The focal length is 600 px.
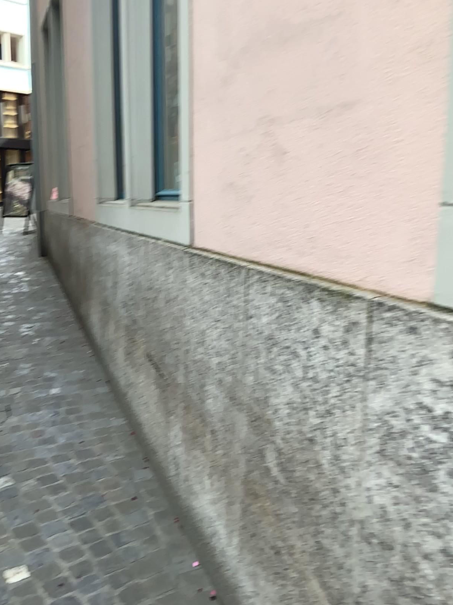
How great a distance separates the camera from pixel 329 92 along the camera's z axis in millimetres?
1335

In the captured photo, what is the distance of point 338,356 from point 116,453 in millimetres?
2065

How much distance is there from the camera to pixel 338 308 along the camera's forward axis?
51.7 inches

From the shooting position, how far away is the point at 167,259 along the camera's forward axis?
2442mm

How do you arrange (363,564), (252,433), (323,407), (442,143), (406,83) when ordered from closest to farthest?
1. (442,143)
2. (406,83)
3. (363,564)
4. (323,407)
5. (252,433)

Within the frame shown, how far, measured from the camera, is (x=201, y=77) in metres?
2.07

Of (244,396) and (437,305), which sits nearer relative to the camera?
(437,305)

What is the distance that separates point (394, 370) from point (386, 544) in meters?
0.34

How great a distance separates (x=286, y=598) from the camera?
5.12ft

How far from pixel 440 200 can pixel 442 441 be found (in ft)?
1.33

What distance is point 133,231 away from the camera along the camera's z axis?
2.95 m

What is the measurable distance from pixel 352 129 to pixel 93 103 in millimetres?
3409

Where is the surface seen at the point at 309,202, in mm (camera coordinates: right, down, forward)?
(198, -236, 1440)

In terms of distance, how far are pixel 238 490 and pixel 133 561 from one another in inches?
28.0

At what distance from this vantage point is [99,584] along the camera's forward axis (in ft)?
7.14

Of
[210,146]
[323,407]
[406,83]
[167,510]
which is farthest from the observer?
[167,510]

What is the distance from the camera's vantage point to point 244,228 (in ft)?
5.90

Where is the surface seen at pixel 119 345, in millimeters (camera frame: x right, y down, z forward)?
(-588, 235, 3306)

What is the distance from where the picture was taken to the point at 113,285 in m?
3.41

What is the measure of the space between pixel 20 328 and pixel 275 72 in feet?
12.9

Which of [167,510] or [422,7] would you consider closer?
[422,7]

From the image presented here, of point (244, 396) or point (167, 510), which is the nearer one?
point (244, 396)

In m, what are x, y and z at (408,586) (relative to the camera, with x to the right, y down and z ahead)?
(0.33, 0.52, 1.13)
